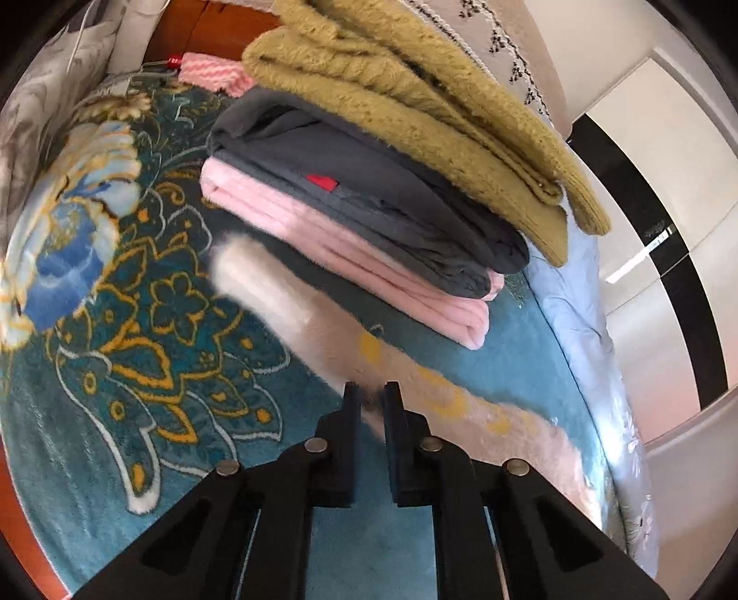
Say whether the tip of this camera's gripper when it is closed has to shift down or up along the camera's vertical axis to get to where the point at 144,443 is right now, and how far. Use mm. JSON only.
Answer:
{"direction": "down", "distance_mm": 26}

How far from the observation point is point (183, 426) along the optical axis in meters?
0.112

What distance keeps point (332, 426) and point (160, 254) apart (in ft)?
0.509

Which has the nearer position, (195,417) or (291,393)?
(195,417)

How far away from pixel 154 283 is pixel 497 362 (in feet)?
1.183

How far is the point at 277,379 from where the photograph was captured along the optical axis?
0.520 feet

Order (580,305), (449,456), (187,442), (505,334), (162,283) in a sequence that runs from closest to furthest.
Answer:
1. (449,456)
2. (187,442)
3. (162,283)
4. (505,334)
5. (580,305)

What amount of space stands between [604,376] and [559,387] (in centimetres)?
26.8

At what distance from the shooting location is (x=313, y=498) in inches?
2.49

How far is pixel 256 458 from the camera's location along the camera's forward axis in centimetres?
12.6

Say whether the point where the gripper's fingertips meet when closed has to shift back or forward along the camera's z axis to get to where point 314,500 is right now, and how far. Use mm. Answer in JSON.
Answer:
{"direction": "back", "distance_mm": 67}

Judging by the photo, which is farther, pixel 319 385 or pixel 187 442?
pixel 319 385

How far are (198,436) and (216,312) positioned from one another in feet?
0.244

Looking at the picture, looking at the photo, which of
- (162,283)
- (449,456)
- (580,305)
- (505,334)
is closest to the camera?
(449,456)

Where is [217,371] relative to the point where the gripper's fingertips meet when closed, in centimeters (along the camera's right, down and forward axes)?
(-8.3, -0.5, 0.8)

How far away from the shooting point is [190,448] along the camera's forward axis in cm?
10.8

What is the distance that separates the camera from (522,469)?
6.3cm

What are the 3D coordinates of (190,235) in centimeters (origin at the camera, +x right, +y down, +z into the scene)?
(-12.4, -5.7, 16.4)

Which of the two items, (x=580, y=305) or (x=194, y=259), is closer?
(x=194, y=259)

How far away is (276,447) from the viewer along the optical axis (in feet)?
0.446

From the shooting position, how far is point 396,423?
0.306 ft

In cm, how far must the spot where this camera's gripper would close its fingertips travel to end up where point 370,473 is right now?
6.8

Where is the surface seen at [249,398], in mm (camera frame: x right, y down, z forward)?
(-65, 45, 142)

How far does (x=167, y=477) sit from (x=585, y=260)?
801mm

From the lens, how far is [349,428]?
89mm

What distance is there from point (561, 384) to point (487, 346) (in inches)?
10.81

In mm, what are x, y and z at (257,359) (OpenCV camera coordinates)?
(-65, 25, 157)
